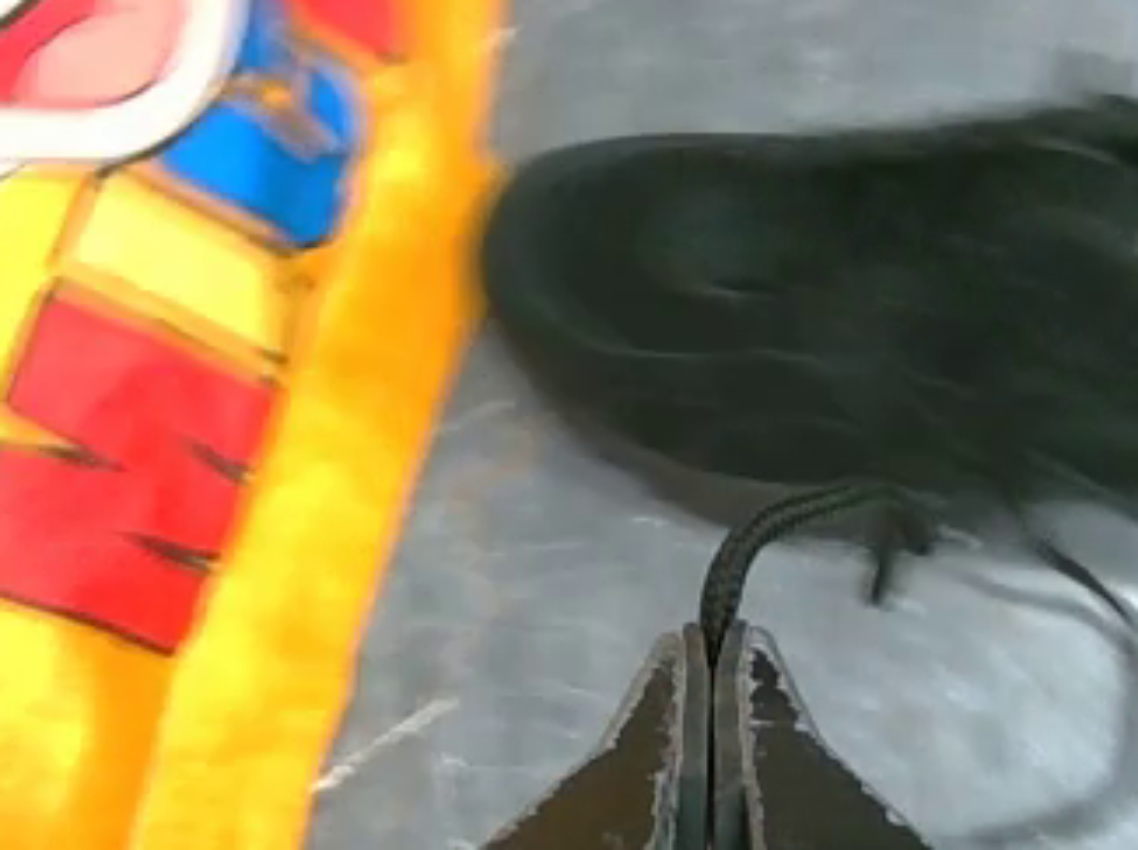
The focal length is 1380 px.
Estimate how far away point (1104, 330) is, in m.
0.299
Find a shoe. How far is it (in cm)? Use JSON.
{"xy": [901, 348], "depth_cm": 32.0}
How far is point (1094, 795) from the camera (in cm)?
36.6
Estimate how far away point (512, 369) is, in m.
0.409
